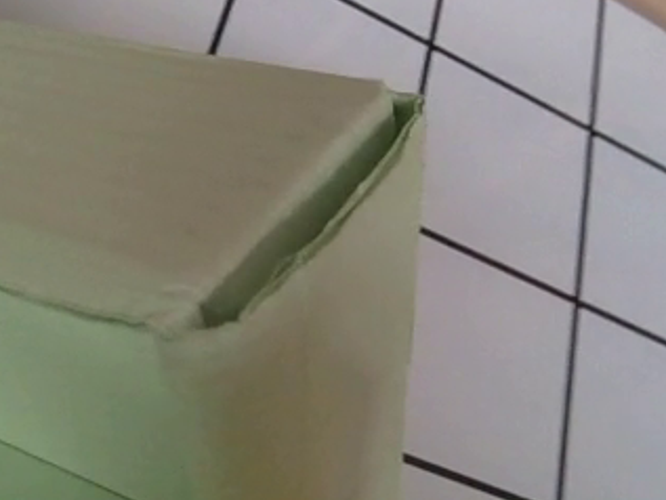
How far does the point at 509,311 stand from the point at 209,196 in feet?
1.051

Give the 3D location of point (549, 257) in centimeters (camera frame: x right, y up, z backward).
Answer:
(10.1, -0.4, -40.2)

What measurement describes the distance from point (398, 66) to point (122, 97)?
0.321 metres

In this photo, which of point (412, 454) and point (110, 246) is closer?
point (110, 246)

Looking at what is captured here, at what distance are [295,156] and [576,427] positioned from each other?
1.075 feet

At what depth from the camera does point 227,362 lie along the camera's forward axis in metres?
0.064

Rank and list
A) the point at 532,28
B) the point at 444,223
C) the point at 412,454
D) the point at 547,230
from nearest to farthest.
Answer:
the point at 412,454, the point at 444,223, the point at 547,230, the point at 532,28

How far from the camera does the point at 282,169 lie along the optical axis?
7.7cm

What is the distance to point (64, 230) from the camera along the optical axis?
0.233 feet

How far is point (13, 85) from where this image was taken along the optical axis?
0.094 m

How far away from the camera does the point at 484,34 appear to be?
0.434 m

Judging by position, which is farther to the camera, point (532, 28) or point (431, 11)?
point (532, 28)

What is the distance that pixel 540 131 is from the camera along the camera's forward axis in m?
0.429

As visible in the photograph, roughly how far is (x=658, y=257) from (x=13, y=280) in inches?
16.37

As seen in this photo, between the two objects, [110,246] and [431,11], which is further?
[431,11]

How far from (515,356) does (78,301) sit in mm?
326

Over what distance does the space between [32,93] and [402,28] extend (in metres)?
0.336

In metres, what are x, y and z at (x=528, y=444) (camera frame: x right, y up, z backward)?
(0.082, -0.082, -0.359)

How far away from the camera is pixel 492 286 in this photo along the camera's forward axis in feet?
1.246

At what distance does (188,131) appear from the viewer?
0.083 meters

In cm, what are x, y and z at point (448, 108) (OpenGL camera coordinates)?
(5.4, 6.7, -40.5)

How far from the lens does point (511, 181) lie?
0.408 meters

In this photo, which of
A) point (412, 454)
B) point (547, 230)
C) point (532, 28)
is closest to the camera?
point (412, 454)
